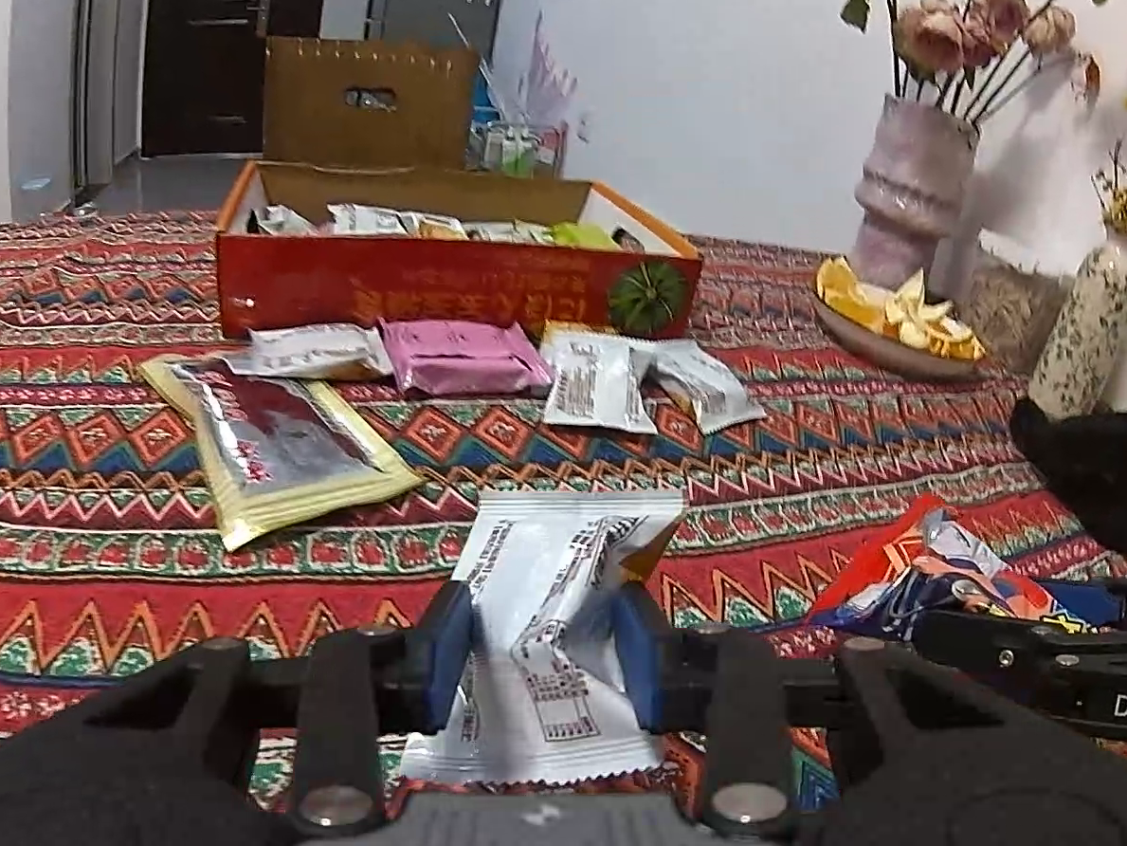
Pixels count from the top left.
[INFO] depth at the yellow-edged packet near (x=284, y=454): 12.0 inches
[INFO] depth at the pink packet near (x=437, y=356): 15.4 inches
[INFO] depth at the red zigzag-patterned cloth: 9.1 inches
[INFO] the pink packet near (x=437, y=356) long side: 3.5 inches
